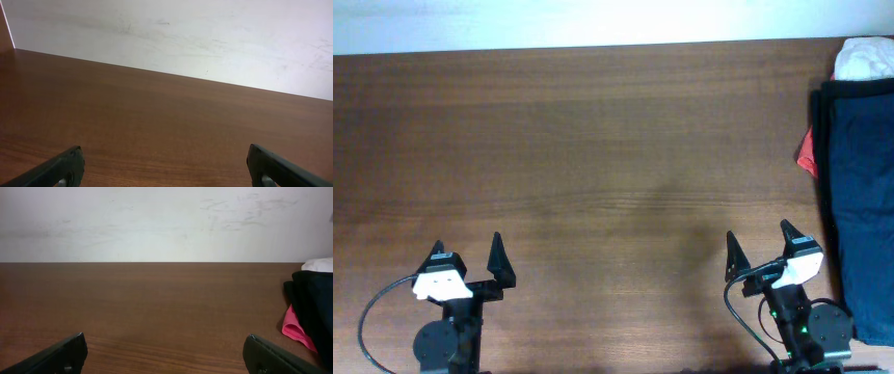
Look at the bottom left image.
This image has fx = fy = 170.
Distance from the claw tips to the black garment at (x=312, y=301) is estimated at 0.333 meters.
